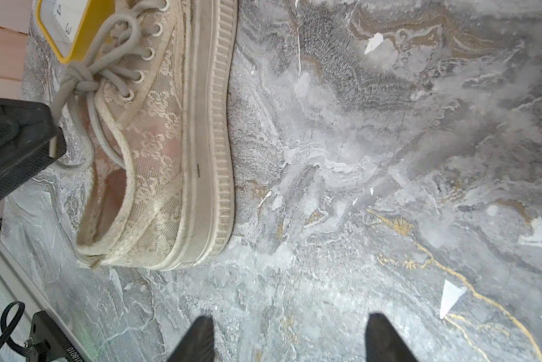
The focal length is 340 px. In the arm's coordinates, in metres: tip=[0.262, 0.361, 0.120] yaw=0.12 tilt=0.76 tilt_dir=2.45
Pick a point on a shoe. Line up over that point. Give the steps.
Shoe: pixel (159, 209)
Going straight down, the gripper lands at: (400, 254)
Gap right in the picture ≈ -0.123 m
Gap up in the picture ≈ 0.020 m
Picture right, in the arm's axes = (cos(yaw), sin(yaw)) = (cos(0.12), sin(0.12)) = (0.993, 0.120)
Picture up, in the arm's axes = (-sin(yaw), cos(yaw)) = (-0.120, 0.993)
Move = gap right × picture right + gap up × picture up = -0.123 × (0.993, 0.120) + 0.020 × (-0.120, 0.993) = (-0.125, 0.005) m
Goal = tip + move = (0.262, 0.361) + (-0.125, 0.005) = (0.137, 0.366) m
Length of the move = √((-0.125)² + 0.005²) = 0.125 m
Lined up before moving (within 0.02 m)? 0.125 ≥ 0.02, so no
